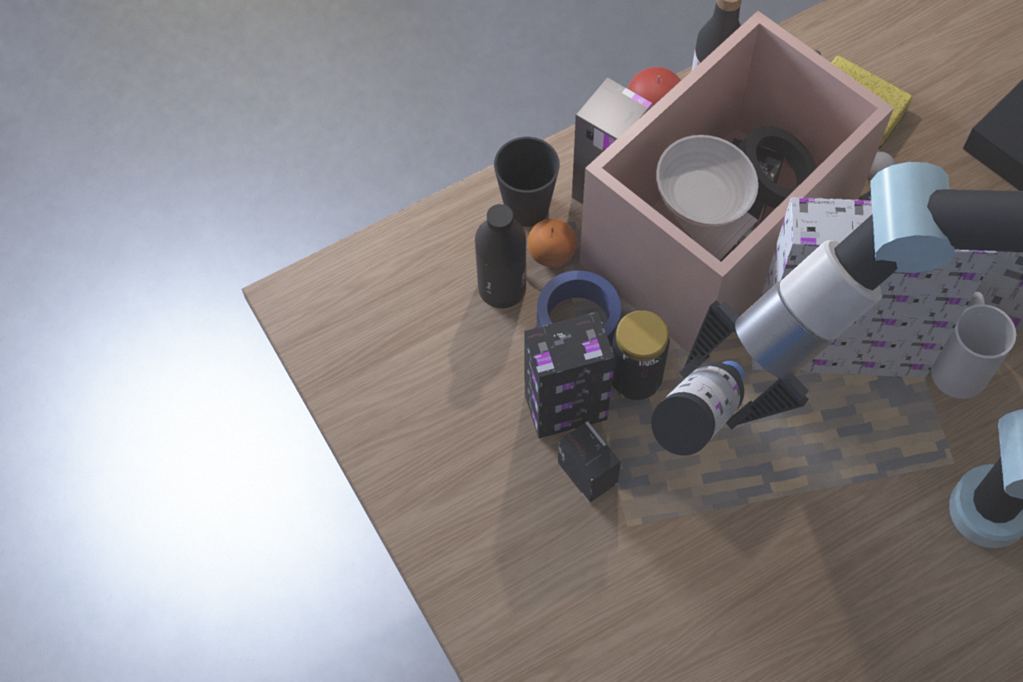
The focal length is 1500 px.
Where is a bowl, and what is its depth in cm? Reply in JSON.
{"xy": [706, 180], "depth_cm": 173.9}
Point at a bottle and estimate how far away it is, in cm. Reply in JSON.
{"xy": [698, 407], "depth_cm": 138.7}
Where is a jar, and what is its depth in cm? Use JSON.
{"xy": [639, 354], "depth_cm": 167.8}
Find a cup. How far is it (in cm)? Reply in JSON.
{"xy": [527, 173], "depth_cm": 188.5}
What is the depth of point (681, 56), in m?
3.157
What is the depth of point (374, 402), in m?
1.790
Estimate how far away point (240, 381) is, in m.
2.842
